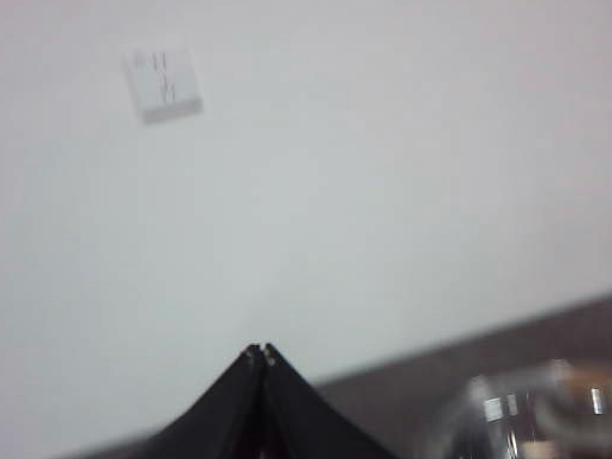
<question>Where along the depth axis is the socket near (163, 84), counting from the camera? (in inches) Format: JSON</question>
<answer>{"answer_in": 28.7}</answer>
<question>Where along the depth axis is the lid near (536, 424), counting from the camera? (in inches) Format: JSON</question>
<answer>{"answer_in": 14.7}</answer>
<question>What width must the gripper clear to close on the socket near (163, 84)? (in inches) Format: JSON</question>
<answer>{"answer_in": 3.6}</answer>
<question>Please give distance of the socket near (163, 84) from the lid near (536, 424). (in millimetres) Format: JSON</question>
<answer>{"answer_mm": 592}</answer>
